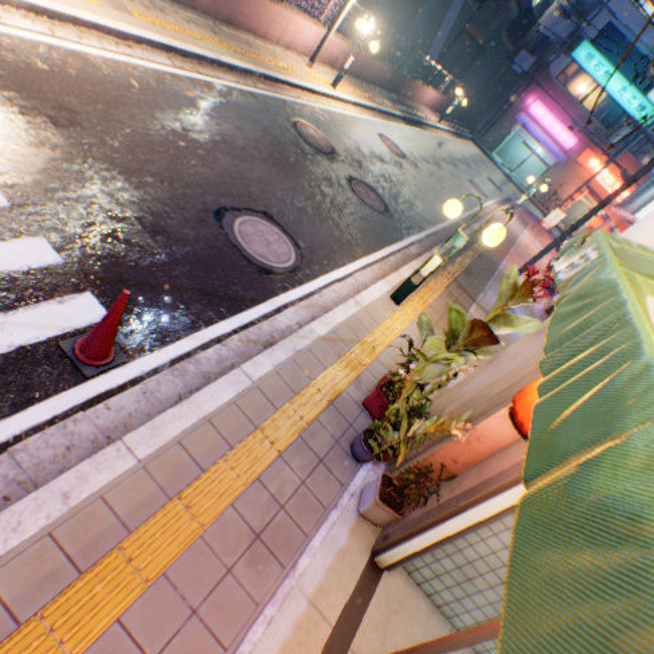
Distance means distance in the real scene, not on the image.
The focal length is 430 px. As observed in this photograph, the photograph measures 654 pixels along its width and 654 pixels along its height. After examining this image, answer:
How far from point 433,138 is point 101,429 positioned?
911 inches

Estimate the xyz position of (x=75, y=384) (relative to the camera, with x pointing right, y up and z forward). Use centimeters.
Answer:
(-203, -46, 370)

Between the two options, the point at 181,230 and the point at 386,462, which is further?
the point at 181,230

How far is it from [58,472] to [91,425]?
42 cm

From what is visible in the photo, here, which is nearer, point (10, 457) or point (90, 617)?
point (90, 617)

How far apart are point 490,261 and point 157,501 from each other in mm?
12442

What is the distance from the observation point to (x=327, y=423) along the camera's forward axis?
15.7 feet

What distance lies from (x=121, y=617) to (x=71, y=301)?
2.65m

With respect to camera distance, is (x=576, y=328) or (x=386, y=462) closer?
(x=576, y=328)

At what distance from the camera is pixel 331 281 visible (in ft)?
23.3

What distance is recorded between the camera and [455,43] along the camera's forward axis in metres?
29.5

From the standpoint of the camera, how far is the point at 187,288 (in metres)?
5.09

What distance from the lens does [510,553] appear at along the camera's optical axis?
728 mm

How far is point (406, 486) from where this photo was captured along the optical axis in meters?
4.11

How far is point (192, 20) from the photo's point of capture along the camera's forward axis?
1013 cm

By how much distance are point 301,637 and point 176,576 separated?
41.6 inches

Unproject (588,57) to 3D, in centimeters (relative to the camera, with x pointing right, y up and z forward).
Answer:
(1911, 1969, 2927)

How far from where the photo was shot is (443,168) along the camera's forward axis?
19.2 meters

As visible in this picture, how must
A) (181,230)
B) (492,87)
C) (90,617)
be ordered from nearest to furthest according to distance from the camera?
(90,617), (181,230), (492,87)

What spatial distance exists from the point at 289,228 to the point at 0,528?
557 cm

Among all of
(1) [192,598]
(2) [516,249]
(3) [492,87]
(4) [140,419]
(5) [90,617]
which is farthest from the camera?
(3) [492,87]

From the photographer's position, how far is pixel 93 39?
7.23 m

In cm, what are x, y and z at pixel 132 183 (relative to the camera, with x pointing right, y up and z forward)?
(-247, 185, 564)
